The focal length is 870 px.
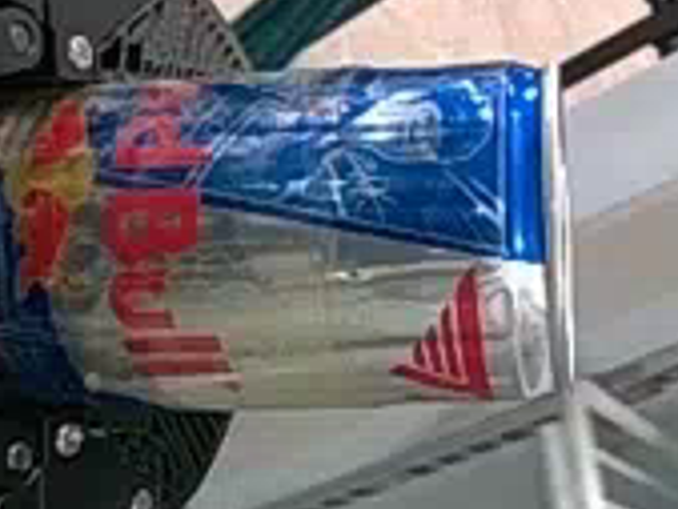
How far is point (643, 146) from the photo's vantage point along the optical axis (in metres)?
0.22

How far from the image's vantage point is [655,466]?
0.29 metres

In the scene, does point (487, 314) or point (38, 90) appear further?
point (38, 90)

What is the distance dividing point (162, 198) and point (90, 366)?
0.094ft

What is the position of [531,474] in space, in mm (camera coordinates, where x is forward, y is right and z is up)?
(343, 77, -89)

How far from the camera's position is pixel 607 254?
0.23 m

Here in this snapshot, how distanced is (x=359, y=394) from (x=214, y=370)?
0.02m

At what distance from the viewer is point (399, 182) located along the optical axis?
0.375 ft

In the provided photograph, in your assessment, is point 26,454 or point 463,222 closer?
point 463,222

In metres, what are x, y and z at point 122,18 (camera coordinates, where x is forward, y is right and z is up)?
(0.152, -0.034, 0.039)

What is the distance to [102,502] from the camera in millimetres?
148

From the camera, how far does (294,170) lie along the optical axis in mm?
120

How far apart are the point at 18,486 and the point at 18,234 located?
0.04 m

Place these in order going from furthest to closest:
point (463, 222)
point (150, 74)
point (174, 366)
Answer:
point (150, 74) > point (174, 366) > point (463, 222)

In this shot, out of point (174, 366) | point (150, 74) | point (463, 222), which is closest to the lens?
point (463, 222)

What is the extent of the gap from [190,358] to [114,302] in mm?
13

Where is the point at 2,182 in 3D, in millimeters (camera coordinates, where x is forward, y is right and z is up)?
(135, -46, 10)

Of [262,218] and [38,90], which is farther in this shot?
[38,90]

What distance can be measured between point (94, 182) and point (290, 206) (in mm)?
29

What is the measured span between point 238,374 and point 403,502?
0.823ft

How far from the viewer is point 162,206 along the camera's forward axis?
124 mm

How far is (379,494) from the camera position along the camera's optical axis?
1.152 ft

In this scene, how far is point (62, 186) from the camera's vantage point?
0.430 feet
